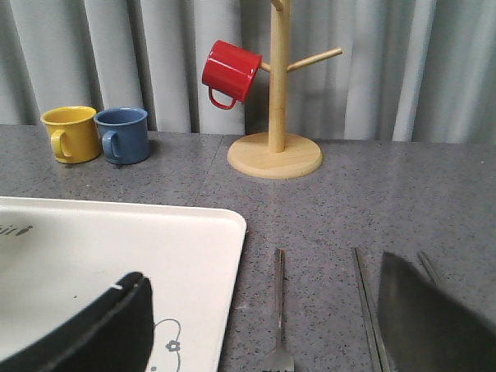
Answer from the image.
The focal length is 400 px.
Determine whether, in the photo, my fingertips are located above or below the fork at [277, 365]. above
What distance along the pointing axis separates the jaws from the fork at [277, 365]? approximately 15.1 cm
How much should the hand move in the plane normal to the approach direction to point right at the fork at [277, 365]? right 1.0 cm, down 17.0 cm
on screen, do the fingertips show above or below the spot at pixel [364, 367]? above
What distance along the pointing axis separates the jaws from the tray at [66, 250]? approximately 28.0 cm
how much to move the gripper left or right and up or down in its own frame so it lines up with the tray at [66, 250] left 20.9 cm, down 14.1 cm
